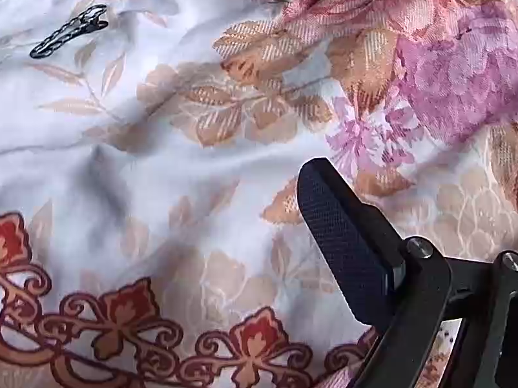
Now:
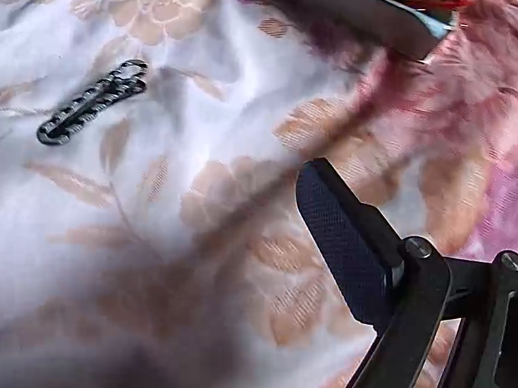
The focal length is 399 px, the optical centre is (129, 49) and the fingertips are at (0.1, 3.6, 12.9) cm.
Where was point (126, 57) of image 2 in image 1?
[92, 5]
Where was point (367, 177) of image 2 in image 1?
[280, 55]
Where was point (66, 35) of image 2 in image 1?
[48, 0]
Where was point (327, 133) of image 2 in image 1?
[253, 40]
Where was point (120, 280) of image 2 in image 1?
[91, 134]
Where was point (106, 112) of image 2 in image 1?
[78, 38]
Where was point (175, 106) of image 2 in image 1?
[129, 29]
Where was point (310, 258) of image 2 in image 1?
[230, 98]
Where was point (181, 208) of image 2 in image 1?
[138, 93]
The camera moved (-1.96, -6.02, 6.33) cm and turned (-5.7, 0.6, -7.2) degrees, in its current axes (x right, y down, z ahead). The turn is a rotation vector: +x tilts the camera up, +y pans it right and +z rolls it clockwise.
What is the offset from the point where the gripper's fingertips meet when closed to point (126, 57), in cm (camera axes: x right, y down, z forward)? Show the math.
Match in image 1: (92, 5)
Lens distortion: small
Without the rotation = (92, 5) rotated by (5.7, -0.6, 7.2) degrees = (96, -40)
Shift in y = -40 - 57 = -97 px
Pixels from centre = -40 - 49 = -89 px
Depth = (focal length × move down - pixels from centre × move ahead) / shift = (399 × (-6.02) - (-89) × 6.33) / (-97) = (-2401.98 - (-563.37)) / (-97) = -1838.61 / (-97) = 19.0 cm
Right of the camera = (x - centre x) × depth / focal length = (126 - 129) × 19.0 / 399 = -0.1 cm
Down from the camera = (y - centre y) × depth / focal length = (57 - 49) × 19.0 / 399 = 0.4 cm
Offset = (right, down, depth) - fingertips = (-0.1, 0.4, 19.0) - (0.1, 3.6, 12.9) = (-0.2, -3.2, 6.1) cm
Is that point where the fingertips would close? no
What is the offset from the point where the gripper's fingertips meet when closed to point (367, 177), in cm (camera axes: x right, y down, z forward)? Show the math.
Match in image 1: (280, 55)
Lens distortion: too large to triangulate
Depth ≈ 13.6 cm
Right of the camera ≈ 9.7 cm
Down from the camera ≈ 5.3 cm
Offset = (right, down, depth) - fingertips = (9.7, 5.3, 13.6) - (0.1, 3.6, 12.9) = (9.6, 1.7, 0.7) cm
Is that point where the fingertips would close? no
